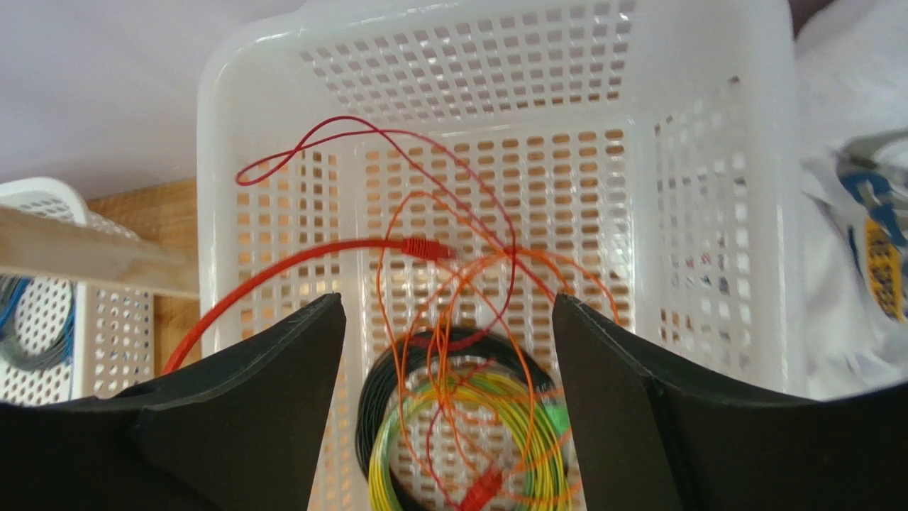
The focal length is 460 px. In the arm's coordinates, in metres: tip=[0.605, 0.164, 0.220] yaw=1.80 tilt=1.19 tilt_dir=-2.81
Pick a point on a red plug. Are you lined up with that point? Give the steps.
Red plug: pixel (484, 490)
Spot straight below the gripper: (511, 346)
Error right in the image ≈ -0.022 m
Error up in the image ≈ -0.085 m
Image right, in the arm's axes = (cos(yaw), sin(yaw)) = (cos(1.80), sin(1.80)) = (-0.227, 0.974)
Image up, in the arm's axes = (-sin(yaw), cos(yaw)) = (-0.974, -0.227)
Move = error right × image right + error up × image up = -0.022 × (-0.227, 0.974) + (-0.085) × (-0.974, -0.227) = (0.088, -0.002) m
Goal = tip + move = (0.605, 0.164) + (0.088, -0.002) = (0.693, 0.162) m
Distance to move = √(0.088² + (-0.002)²) = 0.088 m
Lined up (within 0.02 m)? 0.088 ≥ 0.02, so no
